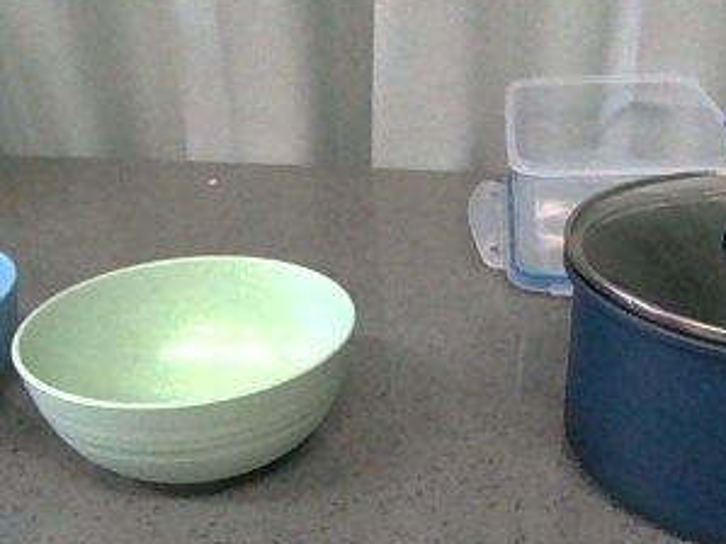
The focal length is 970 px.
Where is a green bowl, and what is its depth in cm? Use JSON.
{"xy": [176, 370], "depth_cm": 44.0}
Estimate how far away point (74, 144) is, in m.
0.776
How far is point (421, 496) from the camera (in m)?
0.383
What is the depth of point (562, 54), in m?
0.707
